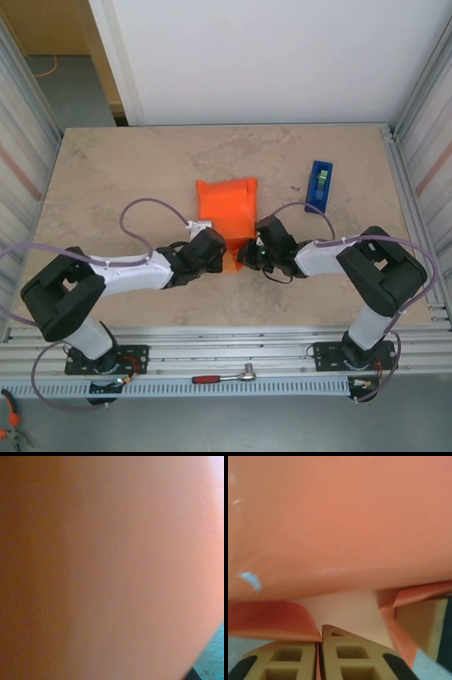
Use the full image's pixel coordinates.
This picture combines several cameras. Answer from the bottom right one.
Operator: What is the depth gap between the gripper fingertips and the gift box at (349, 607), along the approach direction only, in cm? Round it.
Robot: 4 centimeters
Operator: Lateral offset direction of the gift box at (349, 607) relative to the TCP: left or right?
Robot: right
